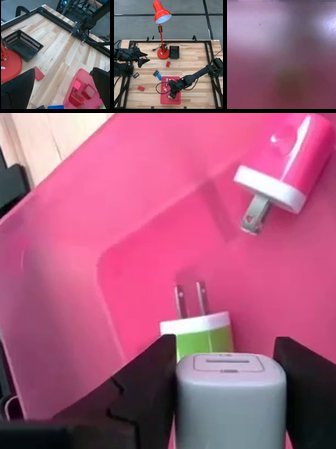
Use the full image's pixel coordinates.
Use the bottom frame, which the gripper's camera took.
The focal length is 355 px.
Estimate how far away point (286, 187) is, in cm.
14.4
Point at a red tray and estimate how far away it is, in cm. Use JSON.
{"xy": [62, 212], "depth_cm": 18.5}
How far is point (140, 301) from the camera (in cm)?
21.5
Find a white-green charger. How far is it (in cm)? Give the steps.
Position in the image: (205, 342)
Edges: (160, 325), (228, 315)
Size in pixels = sqrt((228 - 160)^2 + (325 - 315)^2) = 69 px
Real size ≈ 3.4 cm
Distance from the camera = focal length * real size / size in pixels = 355 * 3.4 / 69 = 17.5 cm
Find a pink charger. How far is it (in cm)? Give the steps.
Position in the image: (286, 158)
Edges: (249, 155), (311, 189)
Size in pixels = sqrt((311 - 249)^2 + (189 - 155)^2) = 71 px
Real size ≈ 3.0 cm
Distance from the camera = focal length * real size / size in pixels = 355 * 3.0 / 71 = 15.0 cm
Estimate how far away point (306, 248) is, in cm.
16.7
